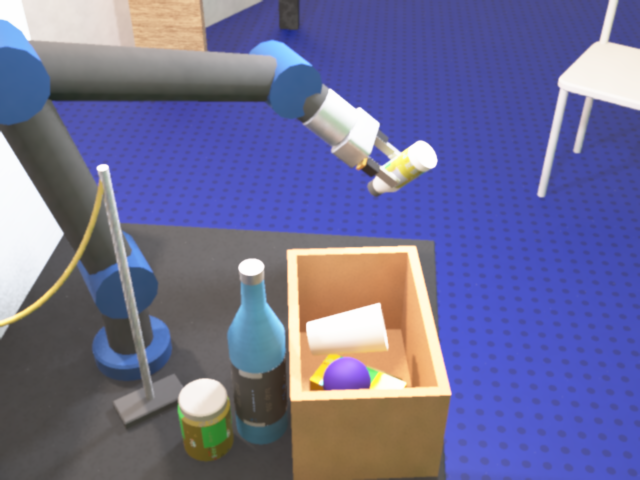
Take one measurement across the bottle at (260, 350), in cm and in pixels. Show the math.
Physical span ≈ 7.2 cm
Edges: (229, 352), (284, 350)
Span in pixels = √((284 − 229)² + (352 − 350)²) = 55 px
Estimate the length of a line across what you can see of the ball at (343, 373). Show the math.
Physical span ≈ 5.9 cm
Edges: (324, 374), (368, 373)
Span in pixels = √((368 − 324)² + (374 − 373)²) = 44 px
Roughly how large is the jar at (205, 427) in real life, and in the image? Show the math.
Physical span ≈ 11.6 cm
Edges: (200, 379), (210, 460)
Span in pixels = √((210 − 200)² + (460 − 379)²) = 82 px
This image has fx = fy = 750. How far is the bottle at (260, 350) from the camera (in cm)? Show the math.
Depth = focal length × physical span / span in pixels = 750 × 7.2 / 55 = 98.2 cm
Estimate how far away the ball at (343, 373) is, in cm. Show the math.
Depth = focal length × physical span / span in pixels = 750 × 5.9 / 44 = 100.6 cm
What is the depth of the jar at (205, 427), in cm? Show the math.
Depth = focal length × physical span / span in pixels = 750 × 11.6 / 82 = 106.1 cm
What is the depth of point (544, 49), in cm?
380.8
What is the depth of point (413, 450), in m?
0.999
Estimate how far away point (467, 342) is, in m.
2.168
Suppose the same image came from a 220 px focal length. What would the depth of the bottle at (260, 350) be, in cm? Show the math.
Depth = focal length × physical span / span in pixels = 220 × 7.2 / 55 = 28.8 cm
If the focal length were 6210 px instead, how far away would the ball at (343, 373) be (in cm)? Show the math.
Depth = focal length × physical span / span in pixels = 6210 × 5.9 / 44 = 832.7 cm
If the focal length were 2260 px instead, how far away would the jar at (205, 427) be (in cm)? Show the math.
Depth = focal length × physical span / span in pixels = 2260 × 11.6 / 82 = 319.7 cm
